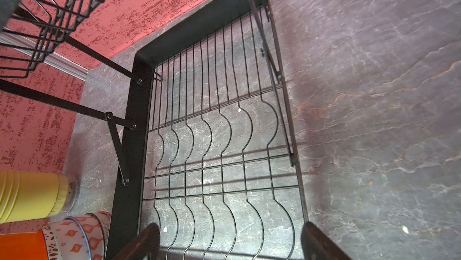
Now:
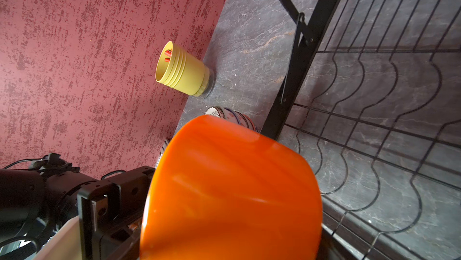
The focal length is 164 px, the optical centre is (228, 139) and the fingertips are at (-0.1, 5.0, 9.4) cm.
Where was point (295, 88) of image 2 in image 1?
[140, 166]
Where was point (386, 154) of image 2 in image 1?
[214, 186]
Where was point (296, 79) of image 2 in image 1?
[136, 159]
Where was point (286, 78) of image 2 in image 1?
[120, 162]
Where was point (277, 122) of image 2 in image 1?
[131, 203]
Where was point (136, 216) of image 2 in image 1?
out of view
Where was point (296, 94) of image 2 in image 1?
[143, 170]
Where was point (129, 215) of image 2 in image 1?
out of view
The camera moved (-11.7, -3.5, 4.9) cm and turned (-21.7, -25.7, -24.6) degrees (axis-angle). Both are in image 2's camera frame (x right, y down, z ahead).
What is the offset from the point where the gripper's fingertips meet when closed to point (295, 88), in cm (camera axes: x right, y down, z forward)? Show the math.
Match in image 1: (140, 166)
Lens distortion: small
Corrected for the turn = (140, 166) rotated by (21.7, 25.7, 24.6) degrees = (228, 83)
Parallax in x = 228 - 295 = -67 px
Pixels from centre = 228 - 228 = 0 px
Depth = (focal length × move right - pixels from centre × move ahead) / parallax = (164 × (-11.7) - 0 × 4.9) / (-67) = (-1918.8 - 0) / (-67) = -1918.8 / (-67) = 28.6 cm
Right of the camera ≈ 11.9 cm
Down from the camera ≈ -8.2 cm
Offset = (right, down, depth) - fingertips = (11.9, -8.2, 28.6) - (-0.1, 5.0, 9.4) = (12.0, -13.2, 19.2) cm
Is that point where the fingertips would close? no
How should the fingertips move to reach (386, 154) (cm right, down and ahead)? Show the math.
Match in image 1: (214, 186)
Lens distortion: small
Corrected for the turn = (214, 186) rotated by (21.7, 25.7, 24.6) degrees = (283, 130)
Parallax in x = 283 - 386 = -103 px
Pixels from centre = 283 - 228 = 55 px
Depth = (focal length × move right - pixels from centre × move ahead) / parallax = (164 × (-11.7) - 55 × 4.9) / (-103) = (-1918.8 - 269.5) / (-103) = -2188.3 / (-103) = 21.2 cm
Right of the camera ≈ 20.5 cm
Down from the camera ≈ 1.8 cm
Offset = (right, down, depth) - fingertips = (20.5, 1.8, 21.2) - (-0.1, 5.0, 9.4) = (20.6, -3.2, 11.8) cm
Is that point where the fingertips would close? no
